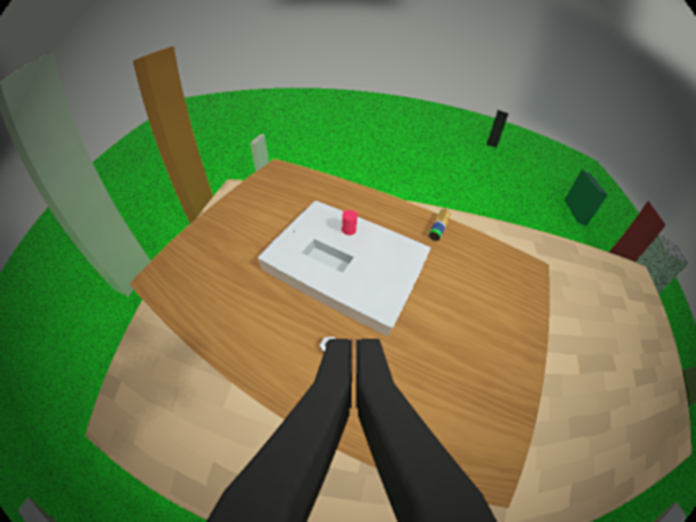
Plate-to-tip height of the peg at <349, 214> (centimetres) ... 3 centimetres
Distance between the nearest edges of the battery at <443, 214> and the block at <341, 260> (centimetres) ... 4 centimetres
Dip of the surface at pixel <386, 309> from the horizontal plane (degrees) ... 0 deg
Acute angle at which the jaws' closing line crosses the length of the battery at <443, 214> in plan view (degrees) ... 60 deg
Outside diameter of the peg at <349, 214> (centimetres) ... 2 centimetres
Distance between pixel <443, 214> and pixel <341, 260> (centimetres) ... 20 centimetres
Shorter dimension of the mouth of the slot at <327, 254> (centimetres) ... 3 centimetres
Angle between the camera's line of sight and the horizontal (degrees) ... 51 deg
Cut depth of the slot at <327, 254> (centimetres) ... 2 centimetres
